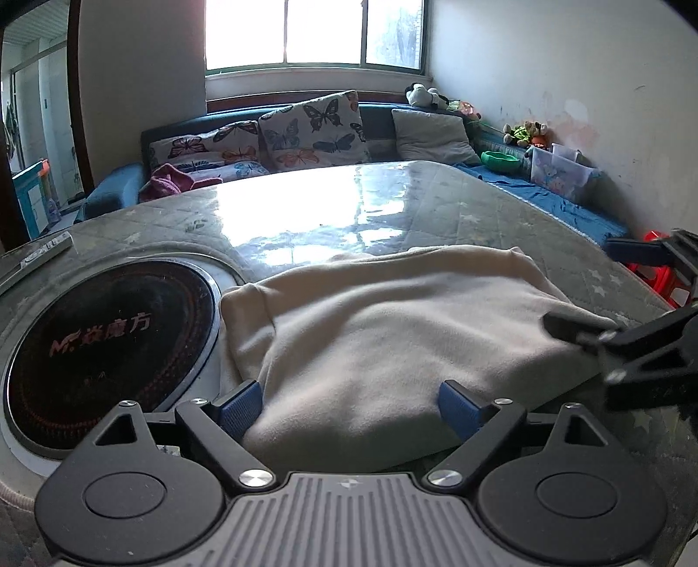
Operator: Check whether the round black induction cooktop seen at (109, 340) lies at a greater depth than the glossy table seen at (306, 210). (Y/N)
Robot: N
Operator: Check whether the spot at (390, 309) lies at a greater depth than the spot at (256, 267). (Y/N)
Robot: N
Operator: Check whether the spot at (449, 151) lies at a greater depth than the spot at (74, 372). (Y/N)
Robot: Y
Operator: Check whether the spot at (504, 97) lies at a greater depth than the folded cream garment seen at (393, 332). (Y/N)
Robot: Y
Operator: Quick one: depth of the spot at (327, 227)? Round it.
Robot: 36 cm
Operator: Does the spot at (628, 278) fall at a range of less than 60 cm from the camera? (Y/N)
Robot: Y
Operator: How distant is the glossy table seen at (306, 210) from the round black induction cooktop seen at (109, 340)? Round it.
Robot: 28 cm
